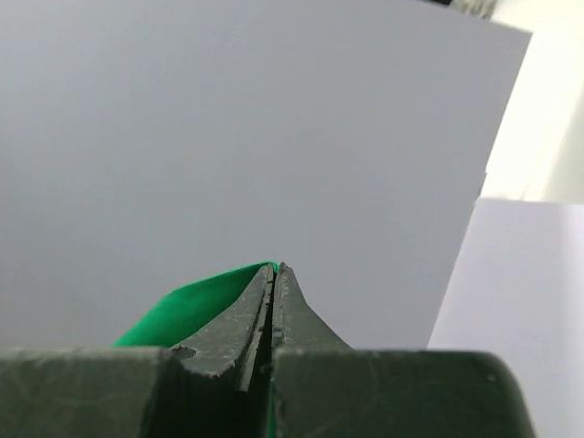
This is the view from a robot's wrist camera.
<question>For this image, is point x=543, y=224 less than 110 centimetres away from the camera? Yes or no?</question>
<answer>yes</answer>
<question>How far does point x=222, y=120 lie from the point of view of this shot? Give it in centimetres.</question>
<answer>83 centimetres</answer>
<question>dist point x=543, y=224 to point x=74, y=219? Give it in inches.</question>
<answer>34 inches</answer>
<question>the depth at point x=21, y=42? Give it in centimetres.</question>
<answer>84 centimetres</answer>
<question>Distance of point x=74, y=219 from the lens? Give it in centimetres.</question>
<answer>87 centimetres</answer>
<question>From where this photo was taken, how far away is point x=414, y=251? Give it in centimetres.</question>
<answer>82 centimetres</answer>
